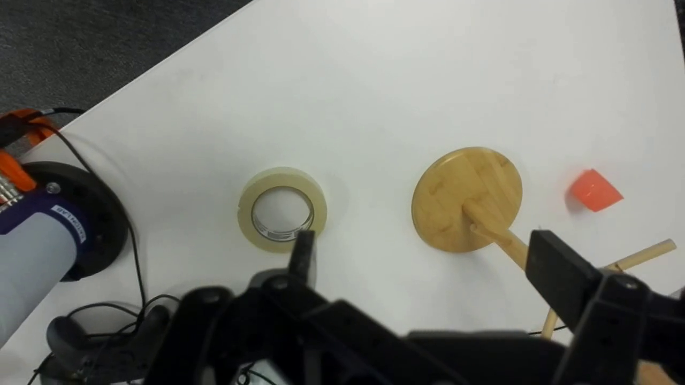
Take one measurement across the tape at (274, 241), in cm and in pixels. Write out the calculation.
Physical size ≈ 11.8 cm
Edge pixels: (242, 231), (318, 186)
Size in the image = √((318 - 242)² + (231 - 186)²) = 88 px
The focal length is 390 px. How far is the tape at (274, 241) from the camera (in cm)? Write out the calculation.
Distance = focal length · physical size / size in the image = 390 · 11.8 / 88 = 52.3 cm
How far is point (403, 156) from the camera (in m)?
0.533
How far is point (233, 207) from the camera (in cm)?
52.3
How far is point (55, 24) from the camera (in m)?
1.077
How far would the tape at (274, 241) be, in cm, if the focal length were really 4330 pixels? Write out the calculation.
Distance = focal length · physical size / size in the image = 4330 · 11.8 / 88 = 580.6 cm
